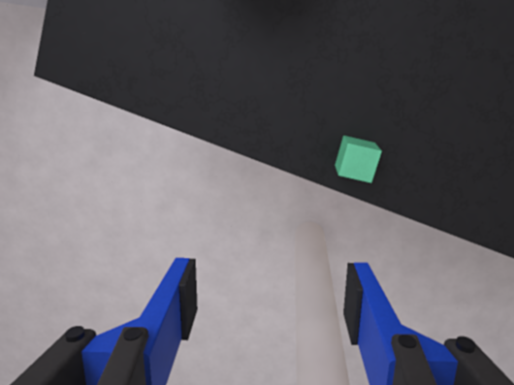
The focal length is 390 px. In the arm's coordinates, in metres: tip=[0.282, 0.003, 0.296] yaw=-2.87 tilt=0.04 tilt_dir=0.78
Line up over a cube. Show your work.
Cube: pixel (357, 159)
Where the gripper would land: (284, 128)
Offset right in the image ≈ 0.074 m
Offset up in the image ≈ -0.022 m
Image right, in the arm's axes = (cos(yaw), sin(yaw)) = (cos(-2.87), sin(-2.87)) = (-0.963, -0.268)
Image up, in the arm's axes = (-sin(yaw), cos(yaw)) = (0.268, -0.963)
Move = offset right × image right + offset up × image up = 0.074 × (-0.963, -0.268) + (-0.022) × (0.268, -0.963) = (-0.077, 0.001) m
Goal = tip + move = (0.282, 0.003) + (-0.077, 0.001) = (0.205, 0.004) m
Distance to move = √((-0.077)² + 0.001²) = 0.077 m
Already lined up (within 0.02 m)? 0.077 ≥ 0.02, so no
